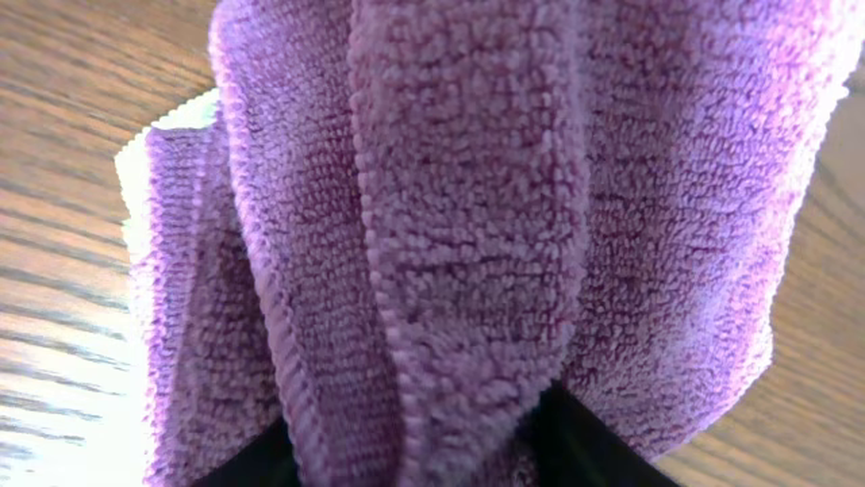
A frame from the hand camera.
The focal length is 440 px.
<question>how far left or right do the fingers have to go to be in line with the cloth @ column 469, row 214
I need it in millimeters.</question>
<answer>Right 6 millimetres</answer>
<question>In the camera's picture, would you move the gripper up or down to point at the cloth?</question>
<answer>Up</answer>
